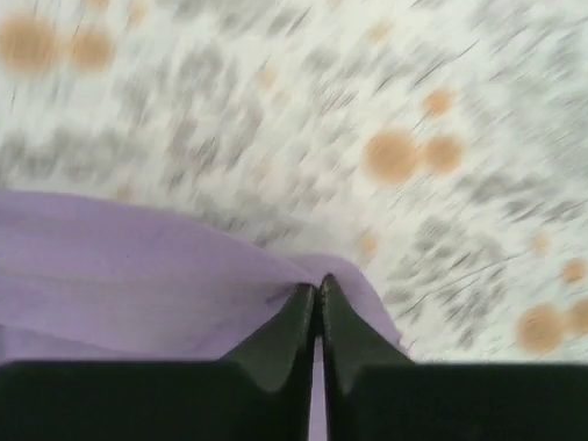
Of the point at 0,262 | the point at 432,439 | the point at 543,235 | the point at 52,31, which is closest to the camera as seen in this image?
the point at 432,439

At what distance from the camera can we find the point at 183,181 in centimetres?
32.6

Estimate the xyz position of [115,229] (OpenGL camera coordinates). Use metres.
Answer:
(-0.115, -0.006, -0.303)

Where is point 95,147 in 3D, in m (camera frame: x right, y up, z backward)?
(-0.136, 0.050, -0.321)

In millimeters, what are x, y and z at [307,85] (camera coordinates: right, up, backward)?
(10, 98, -330)

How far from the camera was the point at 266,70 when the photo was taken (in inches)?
12.92

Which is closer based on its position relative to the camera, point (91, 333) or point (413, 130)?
point (91, 333)

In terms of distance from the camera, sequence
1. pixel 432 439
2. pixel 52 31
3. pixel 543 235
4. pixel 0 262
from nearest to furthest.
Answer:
pixel 432 439 < pixel 0 262 < pixel 52 31 < pixel 543 235

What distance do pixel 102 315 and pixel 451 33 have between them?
12.53 inches

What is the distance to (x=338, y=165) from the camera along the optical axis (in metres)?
0.33

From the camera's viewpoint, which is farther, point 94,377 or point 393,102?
point 393,102

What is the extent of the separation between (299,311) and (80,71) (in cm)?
28.5

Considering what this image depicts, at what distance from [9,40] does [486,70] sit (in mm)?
337

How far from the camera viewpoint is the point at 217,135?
32.7 centimetres

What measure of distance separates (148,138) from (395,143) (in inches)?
6.96

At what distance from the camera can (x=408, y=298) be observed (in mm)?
339

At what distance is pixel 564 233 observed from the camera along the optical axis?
345 mm

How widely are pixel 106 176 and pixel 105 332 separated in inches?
4.15

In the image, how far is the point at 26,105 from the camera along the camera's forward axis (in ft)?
1.04

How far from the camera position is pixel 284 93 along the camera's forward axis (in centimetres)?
32.9

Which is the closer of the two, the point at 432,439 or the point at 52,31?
the point at 432,439

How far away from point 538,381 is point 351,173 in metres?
0.31

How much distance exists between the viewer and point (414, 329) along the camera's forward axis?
0.34 metres
